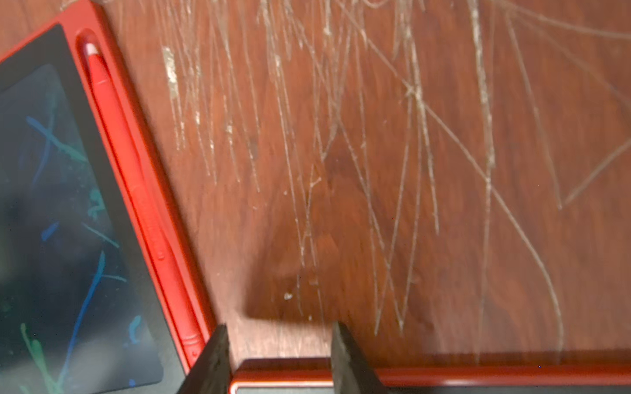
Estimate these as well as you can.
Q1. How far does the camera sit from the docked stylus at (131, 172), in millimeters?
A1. around 98 mm

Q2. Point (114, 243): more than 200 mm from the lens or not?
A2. no

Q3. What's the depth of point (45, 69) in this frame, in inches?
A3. around 3.8 in

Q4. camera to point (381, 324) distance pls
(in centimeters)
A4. around 9.6 cm

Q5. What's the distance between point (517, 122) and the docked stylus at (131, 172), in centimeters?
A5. around 11.9 cm

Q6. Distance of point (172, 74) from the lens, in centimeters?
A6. around 9.1 cm

